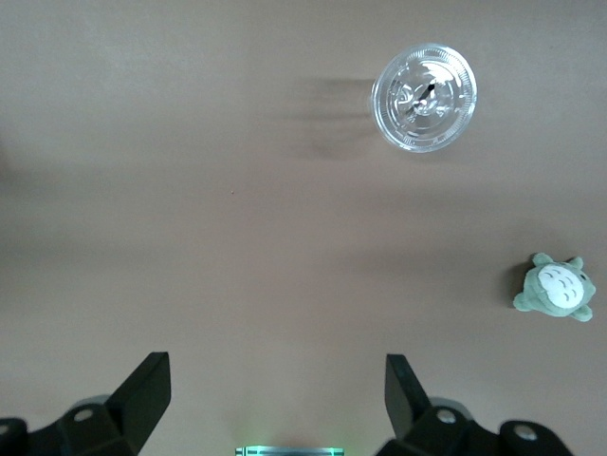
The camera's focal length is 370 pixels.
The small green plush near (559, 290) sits fifty centimetres from the camera.
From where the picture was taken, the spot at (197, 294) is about fifty-six centimetres away.
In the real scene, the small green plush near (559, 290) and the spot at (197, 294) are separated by fifty-two centimetres, point to point.
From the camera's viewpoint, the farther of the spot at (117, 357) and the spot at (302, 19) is the spot at (117, 357).
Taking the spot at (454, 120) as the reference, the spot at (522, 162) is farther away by sixteen centimetres.
